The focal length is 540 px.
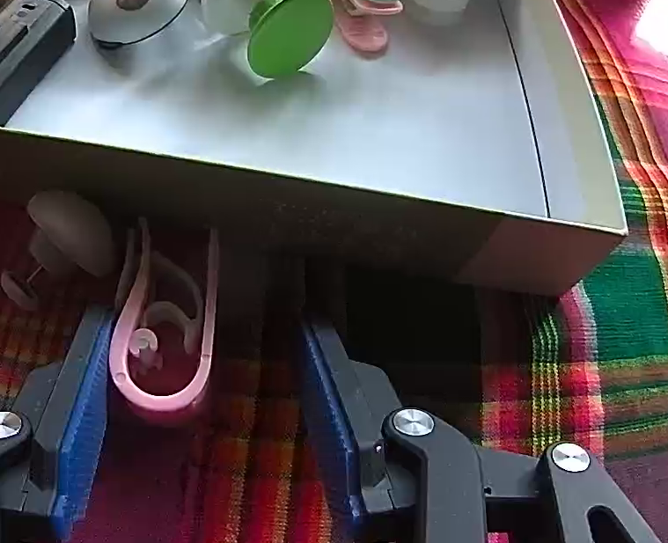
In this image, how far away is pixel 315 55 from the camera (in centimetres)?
17.1

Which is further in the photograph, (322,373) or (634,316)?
(634,316)

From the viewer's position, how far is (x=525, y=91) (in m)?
0.190

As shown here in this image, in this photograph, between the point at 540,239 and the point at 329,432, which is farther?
the point at 540,239

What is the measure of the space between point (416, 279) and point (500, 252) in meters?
0.026

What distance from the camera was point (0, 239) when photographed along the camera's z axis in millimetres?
128

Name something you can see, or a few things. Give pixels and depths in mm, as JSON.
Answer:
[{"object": "box wall", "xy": [249, 210], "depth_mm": 122}]

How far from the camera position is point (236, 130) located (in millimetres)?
158

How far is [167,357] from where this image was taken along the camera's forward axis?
115 mm

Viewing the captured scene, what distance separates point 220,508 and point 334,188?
0.244 feet

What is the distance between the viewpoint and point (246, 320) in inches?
5.23

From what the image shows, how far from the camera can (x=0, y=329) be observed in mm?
118

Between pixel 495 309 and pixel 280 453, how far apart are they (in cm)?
6.9

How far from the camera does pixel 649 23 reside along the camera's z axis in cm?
24.8

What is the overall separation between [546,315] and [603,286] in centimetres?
2.7

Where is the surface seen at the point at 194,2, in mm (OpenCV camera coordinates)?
(-50, -102, 183)

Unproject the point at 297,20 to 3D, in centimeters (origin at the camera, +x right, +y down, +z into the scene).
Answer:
(-0.9, -7.5, 15.1)

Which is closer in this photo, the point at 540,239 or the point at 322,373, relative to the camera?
the point at 322,373
